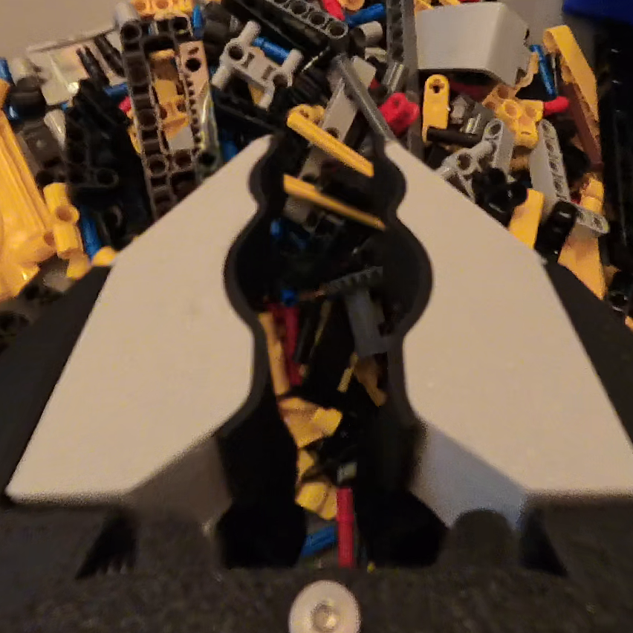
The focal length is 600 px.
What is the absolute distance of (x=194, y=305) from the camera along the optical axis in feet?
0.291

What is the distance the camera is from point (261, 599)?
0.057 meters

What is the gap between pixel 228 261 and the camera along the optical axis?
95 mm

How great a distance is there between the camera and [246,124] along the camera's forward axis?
0.176 m

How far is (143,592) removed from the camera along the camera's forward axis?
0.057 m

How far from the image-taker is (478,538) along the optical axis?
0.063 metres

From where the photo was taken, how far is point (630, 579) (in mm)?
60

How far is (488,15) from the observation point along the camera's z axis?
179mm
